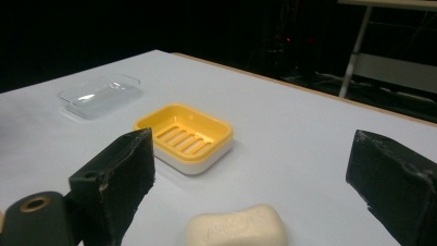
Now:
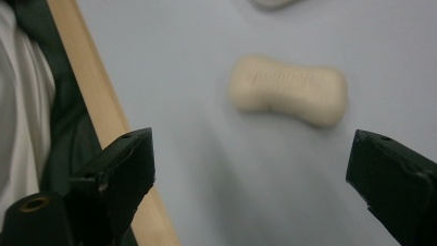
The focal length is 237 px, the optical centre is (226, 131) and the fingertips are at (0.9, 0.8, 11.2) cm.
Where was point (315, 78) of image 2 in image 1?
[254, 216]
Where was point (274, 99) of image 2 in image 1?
out of view
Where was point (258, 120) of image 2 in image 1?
out of view
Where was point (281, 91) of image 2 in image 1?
[232, 237]
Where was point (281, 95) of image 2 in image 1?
[233, 240]
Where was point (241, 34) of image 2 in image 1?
[182, 200]
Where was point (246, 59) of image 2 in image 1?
[194, 220]
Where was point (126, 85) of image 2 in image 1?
out of view
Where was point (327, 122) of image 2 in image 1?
out of view
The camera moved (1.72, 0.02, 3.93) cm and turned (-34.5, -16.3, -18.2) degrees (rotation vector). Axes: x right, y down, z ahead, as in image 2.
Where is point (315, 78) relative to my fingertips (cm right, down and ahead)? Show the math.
Match in image 1: (254, 216)
Lens distortion: small
Without the rotation = (254, 216) rotated by (34.5, 16.3, 18.2) degrees = (319, 87)
Disparity in y = 87 - 78 = 9 px, too small to triangulate
Depth by eye ~ 17.7 cm
Right of the camera = (x - centre x) * depth / focal length = (315 - 226) * 17.7 / 237 = 6.6 cm
Down from the camera = (y - centre y) * depth / focal length = (78 - 131) * 17.7 / 237 = -4.0 cm
Offset = (right, down, depth) - fingertips = (6.6, -4.0, 17.7) - (0.9, 0.8, 11.2) = (5.7, -4.8, 6.5) cm
Between the fingers? no
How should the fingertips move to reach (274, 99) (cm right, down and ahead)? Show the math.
Match in image 1: out of view, so can't triangulate
Depth by eye ~ 17.6 cm
Right of the camera = (x - centre x) * depth / focal length = (274 - 226) * 17.6 / 237 = 3.6 cm
Down from the camera = (y - centre y) * depth / focal length = (99 - 131) * 17.6 / 237 = -2.4 cm
Offset = (right, down, depth) - fingertips = (3.6, -2.4, 17.6) - (0.9, 0.8, 11.2) = (2.7, -3.2, 6.4) cm
Between the fingers? no
